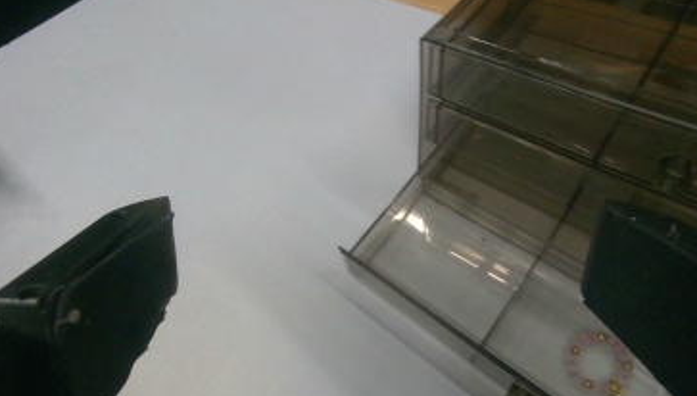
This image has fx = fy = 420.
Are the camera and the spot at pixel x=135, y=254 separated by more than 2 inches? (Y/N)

Y

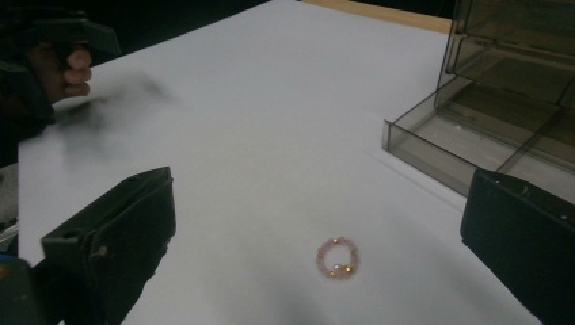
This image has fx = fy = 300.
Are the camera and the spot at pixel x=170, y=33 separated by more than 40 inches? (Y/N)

N

